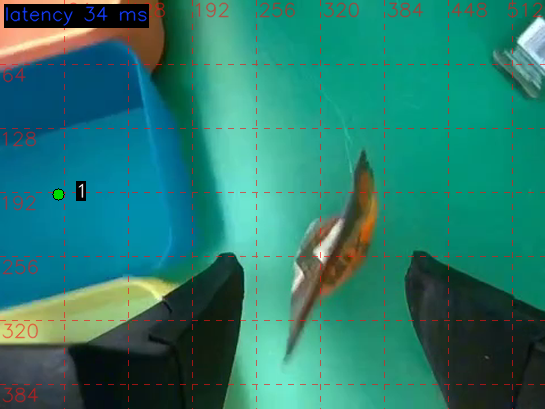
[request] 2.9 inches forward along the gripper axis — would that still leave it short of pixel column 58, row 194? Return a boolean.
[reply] True
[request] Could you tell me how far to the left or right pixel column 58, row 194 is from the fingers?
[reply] Left: 6.8 inches.
